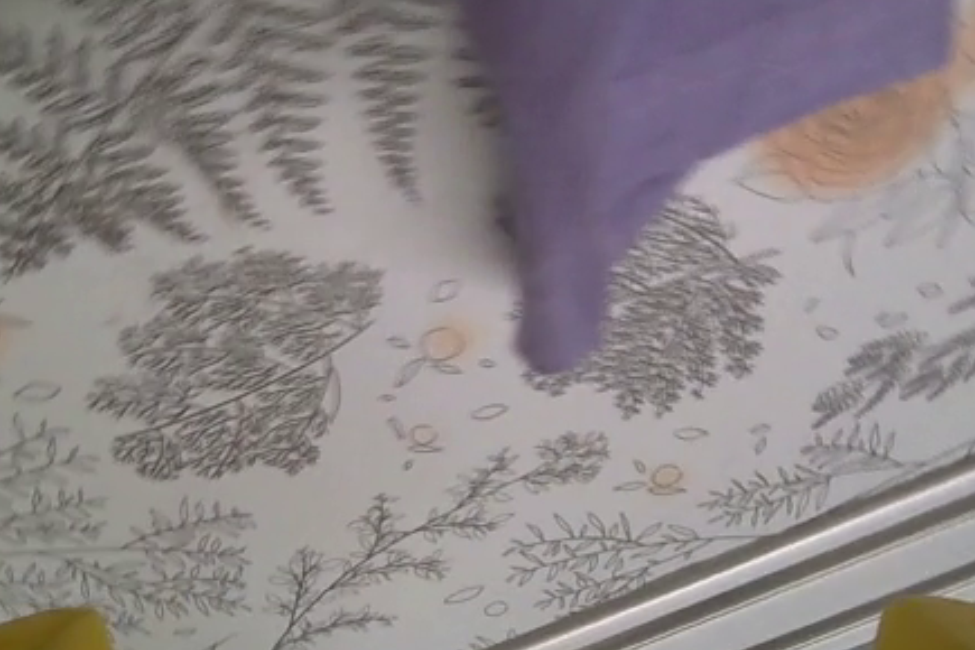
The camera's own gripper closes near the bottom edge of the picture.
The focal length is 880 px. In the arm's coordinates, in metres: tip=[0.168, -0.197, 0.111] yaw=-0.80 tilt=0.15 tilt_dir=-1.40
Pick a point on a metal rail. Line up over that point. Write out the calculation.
Metal rail: pixel (828, 615)
Where the gripper would land: (426, 244)
Gap right in the image: about 0.114 m
Gap up in the image: about -0.133 m
Image right, in the arm's axes = (cos(yaw), sin(yaw)) = (cos(-0.80), sin(-0.80)) = (0.697, -0.717)
Image up, in the arm's axes = (-sin(yaw), cos(yaw)) = (0.717, 0.697)
Move = gap right * image right + gap up * image up = 0.114 * (0.697, -0.717) + (-0.133) * (0.717, 0.697) = (-0.016, -0.174) m
Goal = tip + move = (0.168, -0.197) + (-0.016, -0.174) = (0.152, -0.371) m
Distance to move = sqrt((-0.016)^2 + (-0.174)^2) = 0.175 m
Already lined up (within 0.02 m)? 0.175 >= 0.02, so no
